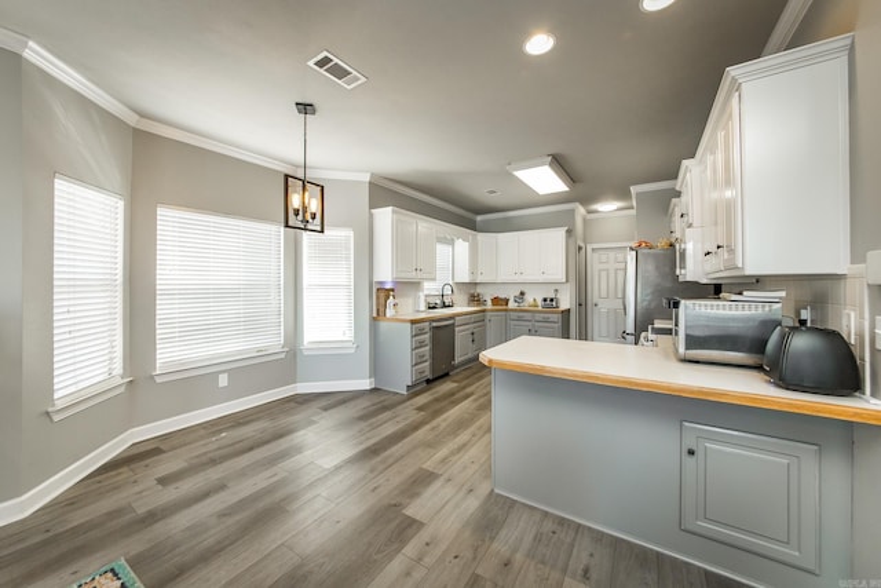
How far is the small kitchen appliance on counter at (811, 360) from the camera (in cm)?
126.2
